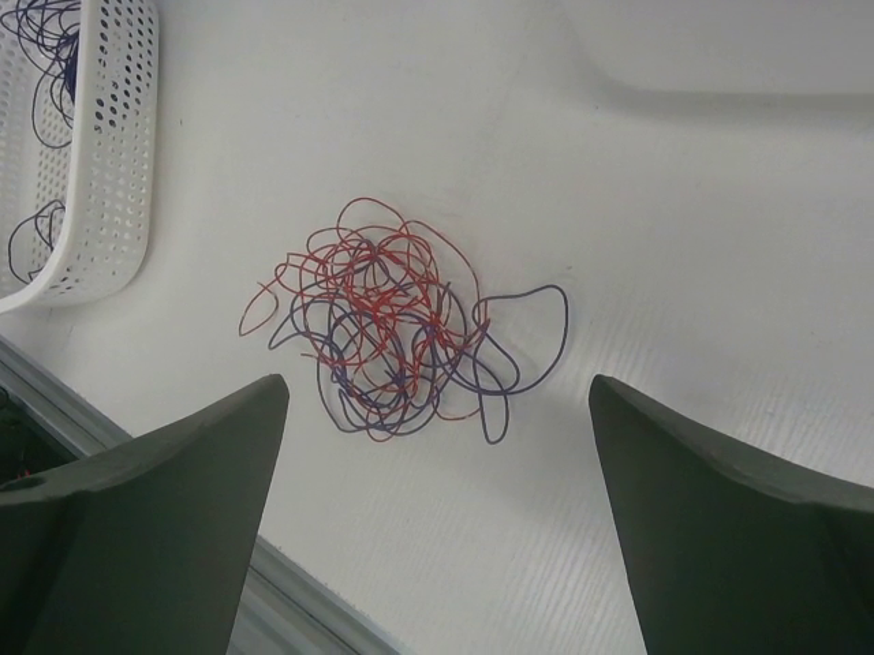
How far is it from the fingertips to the white basket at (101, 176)? [cm]
40.4 centimetres.
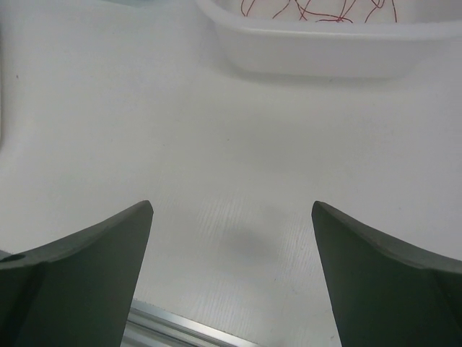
How far is it from the fingertips to the white tub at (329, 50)? [cm]
27.4 centimetres.
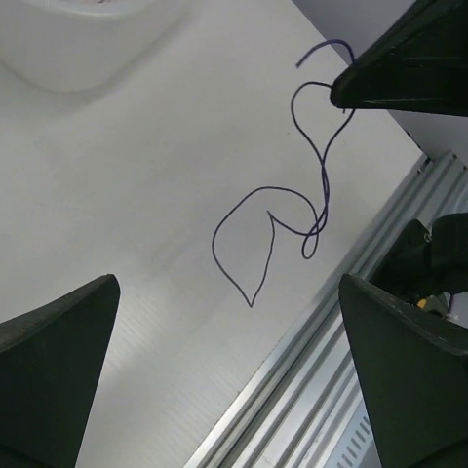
How far is it from the fingertips to the white basket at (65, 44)? [cm]
31.7 centimetres.
